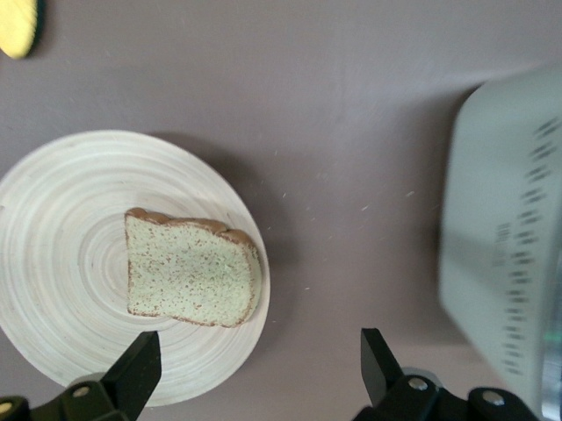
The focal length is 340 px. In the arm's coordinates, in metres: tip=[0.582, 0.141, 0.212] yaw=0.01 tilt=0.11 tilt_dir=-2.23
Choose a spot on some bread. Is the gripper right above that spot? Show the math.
Bread: at (189, 270)
Where the gripper would land: (284, 228)
Gap right in the picture ≈ -0.099 m
Gap up in the picture ≈ -0.040 m
Picture right, in the arm's axes = (cos(yaw), sin(yaw)) = (cos(0.01), sin(0.01)) = (1.000, 0.010)
Picture up, in the arm's axes = (-sin(yaw), cos(yaw)) = (-0.010, 1.000)
Move = gap right · picture right + gap up · picture up = -0.099 · (1.000, 0.010) + (-0.040) · (-0.010, 1.000) = (-0.099, -0.041) m
Goal = tip + move = (0.582, 0.141) + (-0.099, -0.041) = (0.483, 0.100) m
Distance to move = √((-0.099)² + (-0.041)²) = 0.107 m
Lined up (within 0.02 m)? 0.107 ≥ 0.02, so no
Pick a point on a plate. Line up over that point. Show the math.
Plate: at (70, 262)
Where the gripper would land: (284, 228)
Gap right in the picture ≈ -0.240 m
Gap up in the picture ≈ -0.038 m
Picture right, in the arm's axes = (cos(yaw), sin(yaw)) = (cos(0.01), sin(0.01)) = (1.000, 0.010)
Picture up, in the arm's axes = (-sin(yaw), cos(yaw)) = (-0.010, 1.000)
Move = gap right · picture right + gap up · picture up = -0.240 · (1.000, 0.010) + (-0.038) · (-0.010, 1.000) = (-0.240, -0.040) m
Goal = tip + move = (0.582, 0.141) + (-0.240, -0.040) = (0.342, 0.101) m
Distance to move = √((-0.240)² + (-0.040)²) = 0.243 m
Lined up to begin with (within 0.02 m)? 0.243 ≥ 0.02, so no
